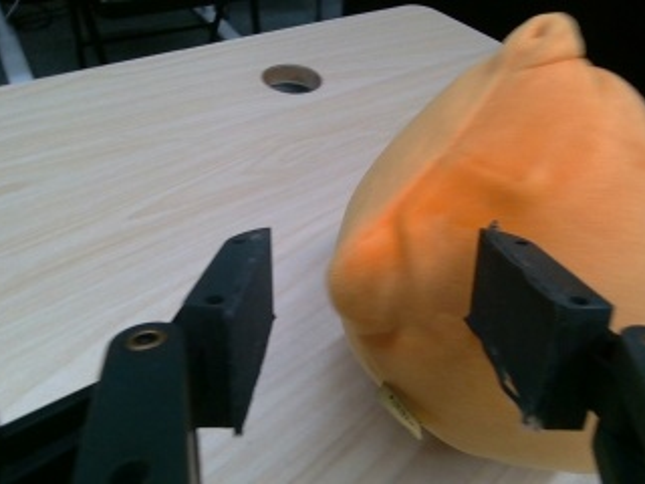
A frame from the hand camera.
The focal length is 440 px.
point [107, 81] distance from lens (inches): 13.3
deeper of point [295, 251] and the table at [291, 79]: table at [291, 79]
depth of point [281, 255] (inches): 9.2
extra depth of point [307, 150] over point [583, 119] (inches): 6.9
point [228, 291] depth estimate (inches): 3.0
